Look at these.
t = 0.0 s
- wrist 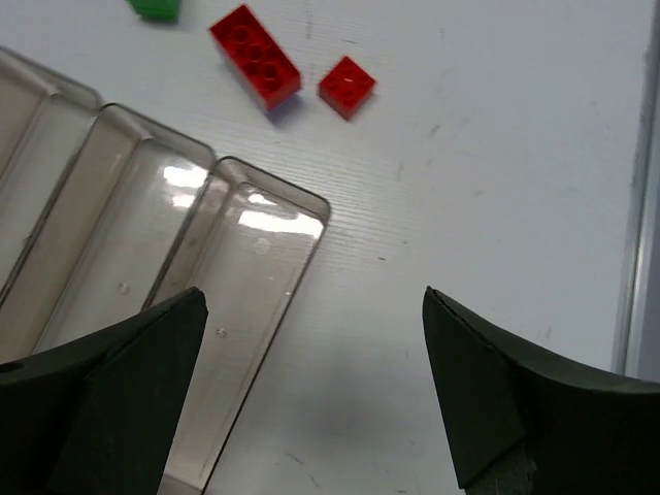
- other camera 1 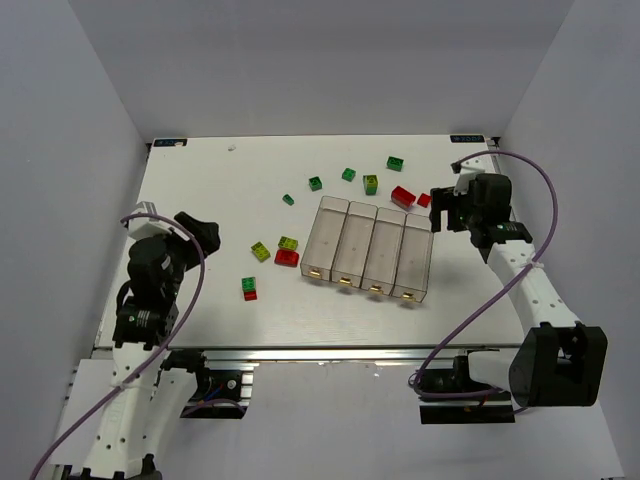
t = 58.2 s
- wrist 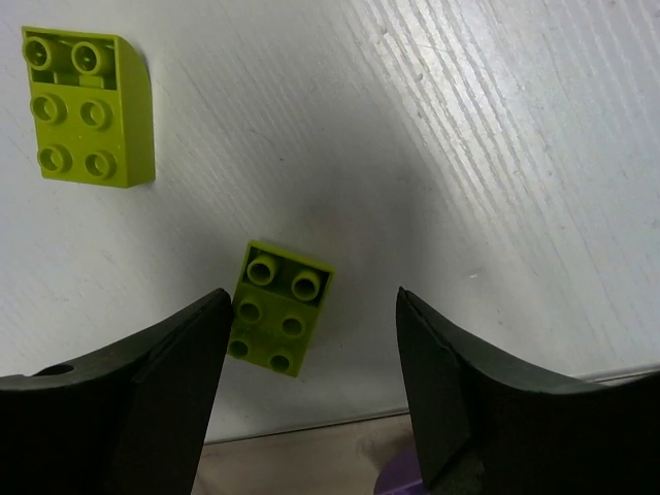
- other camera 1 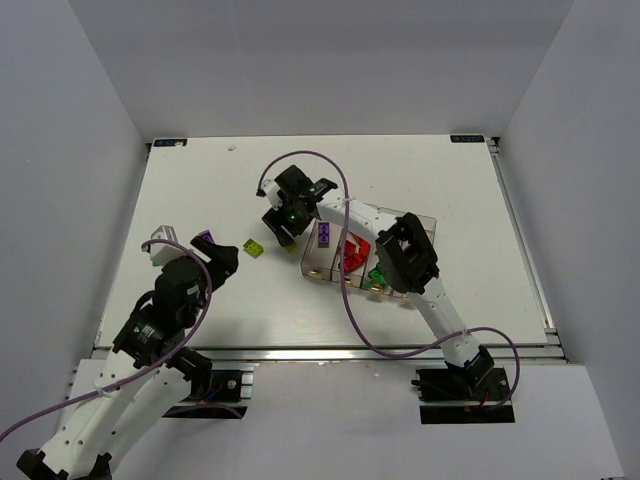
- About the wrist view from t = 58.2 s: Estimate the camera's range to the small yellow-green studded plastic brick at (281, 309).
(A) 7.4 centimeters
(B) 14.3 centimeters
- B
